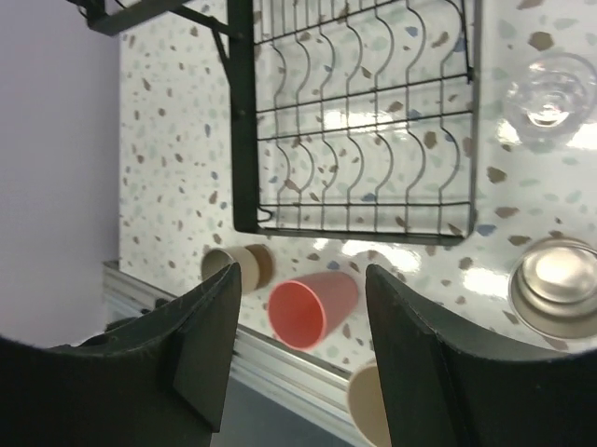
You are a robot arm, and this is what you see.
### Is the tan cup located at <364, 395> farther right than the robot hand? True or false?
True

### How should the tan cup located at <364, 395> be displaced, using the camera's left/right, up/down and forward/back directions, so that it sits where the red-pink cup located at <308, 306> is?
Left: 2 in, then up: 3 in, then forward: 4 in

